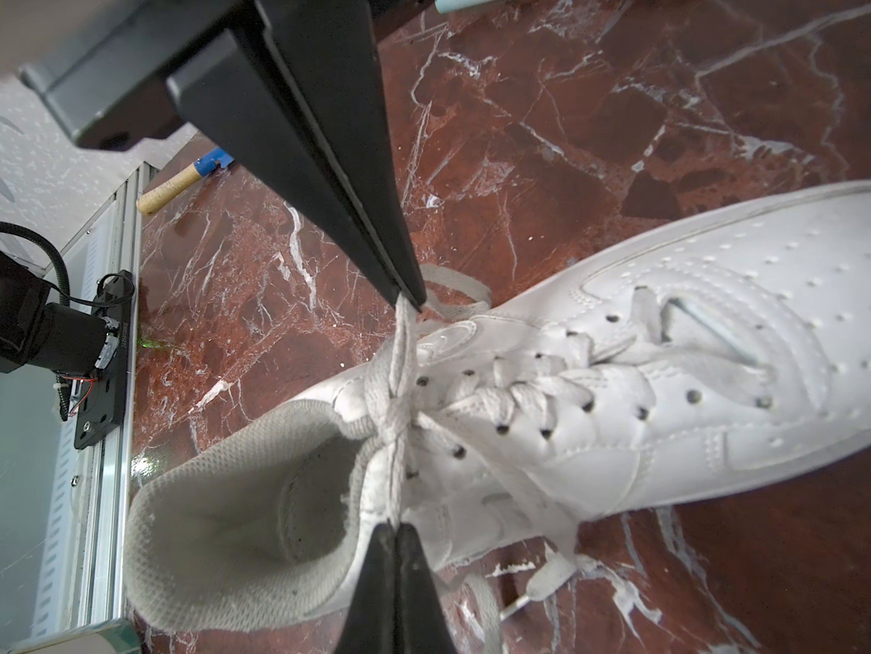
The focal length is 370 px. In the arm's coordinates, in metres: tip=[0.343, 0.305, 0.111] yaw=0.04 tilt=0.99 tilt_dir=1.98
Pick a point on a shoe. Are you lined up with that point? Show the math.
Shoe: pixel (716, 357)
Going straight down, the gripper lands at: (488, 524)
Error right in the image ≈ 0.085 m
Error up in the image ≈ 0.040 m
Image right, in the arm's axes = (cos(yaw), sin(yaw)) = (cos(0.04), sin(0.04)) = (0.999, 0.040)
Image up, in the arm's axes = (-sin(yaw), cos(yaw)) = (-0.040, 0.999)
Move = error right × image right + error up × image up = 0.085 × (0.999, 0.040) + 0.040 × (-0.040, 0.999) = (0.083, 0.043) m
Goal = tip + move = (0.343, 0.305) + (0.083, 0.043) = (0.426, 0.348) m
Distance to move = √(0.083² + 0.043²) = 0.093 m
Lined up (within 0.02 m)? 0.093 ≥ 0.02, so no
